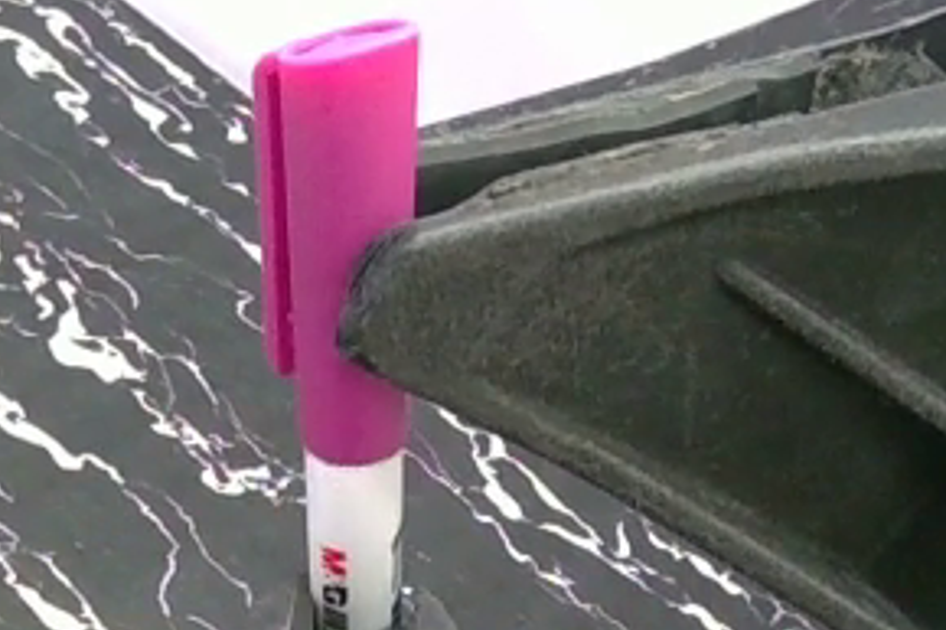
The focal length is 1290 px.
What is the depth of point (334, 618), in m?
0.137
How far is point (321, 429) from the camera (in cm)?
12.4
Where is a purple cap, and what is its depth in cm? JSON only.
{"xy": [337, 99], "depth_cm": 10.5}
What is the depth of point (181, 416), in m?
0.519
